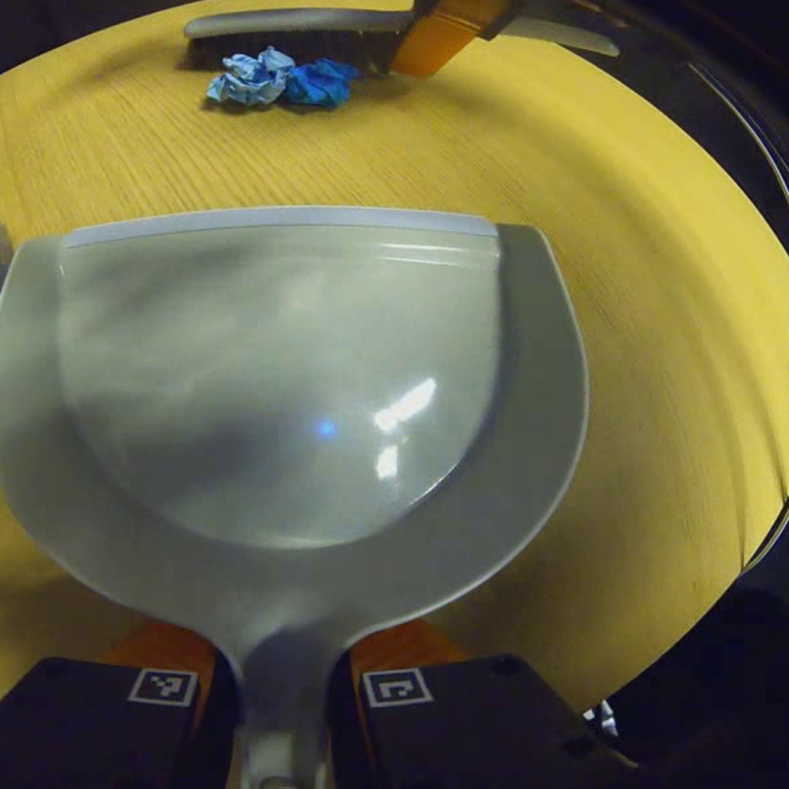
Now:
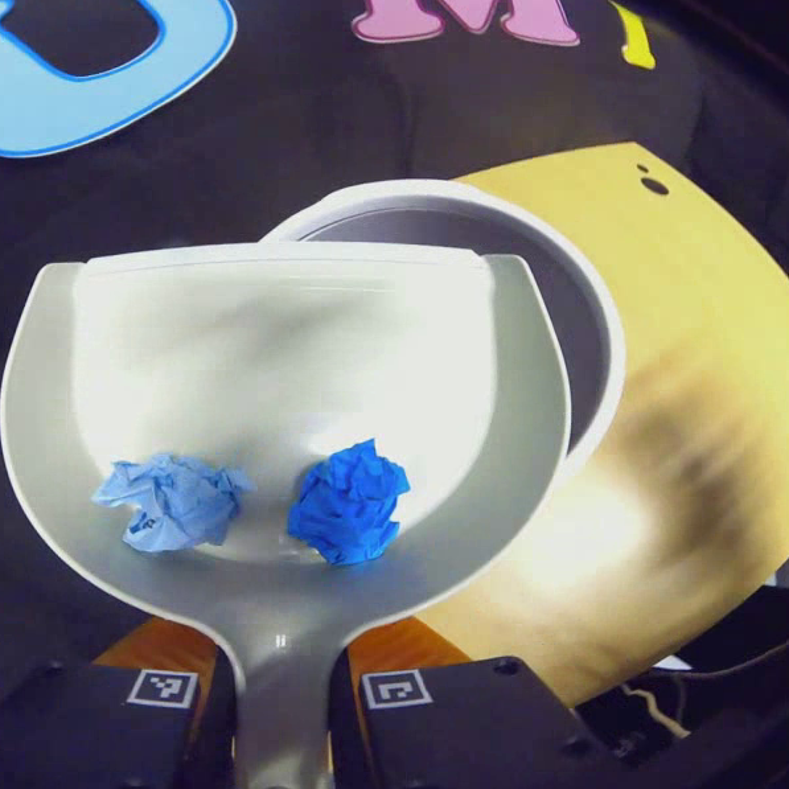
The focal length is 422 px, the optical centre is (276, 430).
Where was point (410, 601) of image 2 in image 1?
on the gripper
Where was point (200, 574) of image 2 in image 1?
moved
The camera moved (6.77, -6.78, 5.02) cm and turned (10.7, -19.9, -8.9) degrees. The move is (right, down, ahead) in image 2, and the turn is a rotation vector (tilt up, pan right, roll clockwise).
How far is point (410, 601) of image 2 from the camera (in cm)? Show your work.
Match in image 1: it moves with the camera, so can't triangulate
Depth by eye ≈ 10.4 cm
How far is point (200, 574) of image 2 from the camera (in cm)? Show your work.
Match in image 1: it moved, so can't triangulate
Depth by eye ≈ 12.6 cm
